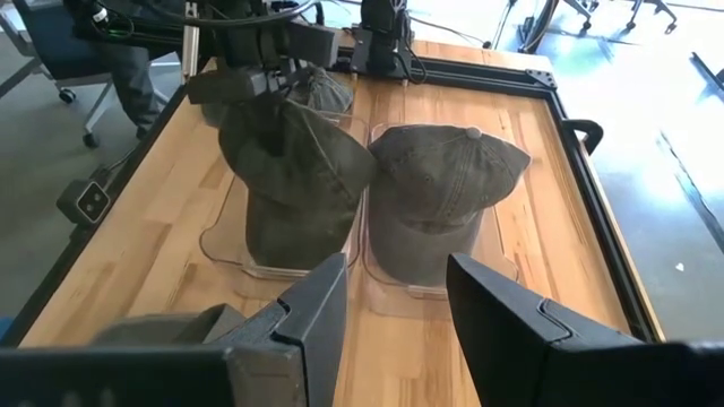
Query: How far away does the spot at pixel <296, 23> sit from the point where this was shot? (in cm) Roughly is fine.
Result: 33 cm.
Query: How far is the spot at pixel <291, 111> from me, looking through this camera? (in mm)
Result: 371 mm.
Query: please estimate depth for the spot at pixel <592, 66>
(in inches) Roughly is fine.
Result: 115 in.
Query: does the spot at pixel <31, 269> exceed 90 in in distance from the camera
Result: No.
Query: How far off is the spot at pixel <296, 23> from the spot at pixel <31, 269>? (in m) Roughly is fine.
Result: 1.61 m.
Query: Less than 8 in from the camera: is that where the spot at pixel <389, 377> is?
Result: No.
